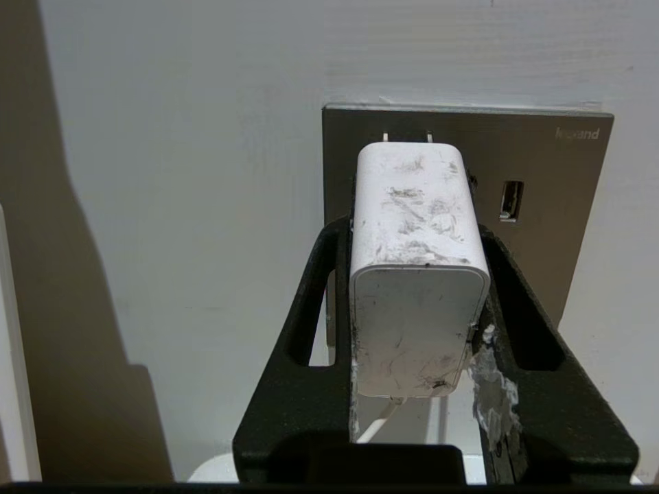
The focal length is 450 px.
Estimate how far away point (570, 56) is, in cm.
13.6
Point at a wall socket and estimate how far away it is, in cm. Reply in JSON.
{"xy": [533, 165], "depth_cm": 14.3}
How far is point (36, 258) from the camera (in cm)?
18.2
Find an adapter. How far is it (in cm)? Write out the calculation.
Position in the image: (415, 268)
Edges: (350, 270), (488, 270)
Size in the image = 488 - 350 = 138 px
True size ≈ 2.8 cm
Distance = focal length × true size / size in the image = 450 × 2.8 / 138 = 9.1 cm
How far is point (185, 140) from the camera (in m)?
0.156
